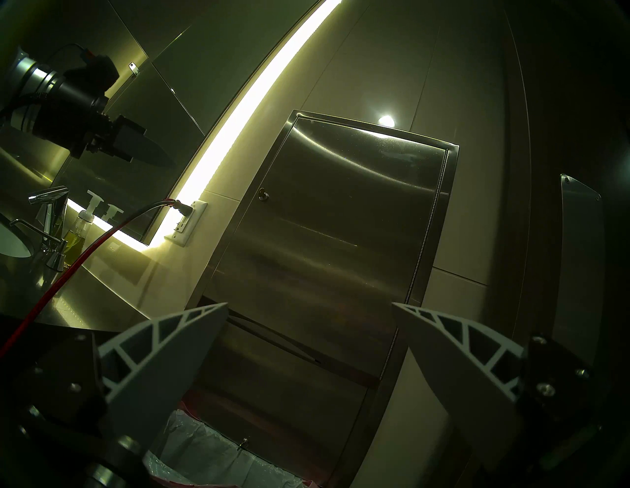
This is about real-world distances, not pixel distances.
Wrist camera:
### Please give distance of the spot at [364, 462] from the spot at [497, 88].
It comes to 969 millimeters.

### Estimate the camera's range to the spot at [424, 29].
The depth is 702 millimeters.

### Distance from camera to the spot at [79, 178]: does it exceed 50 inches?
no

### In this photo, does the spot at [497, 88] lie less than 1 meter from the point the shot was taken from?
yes

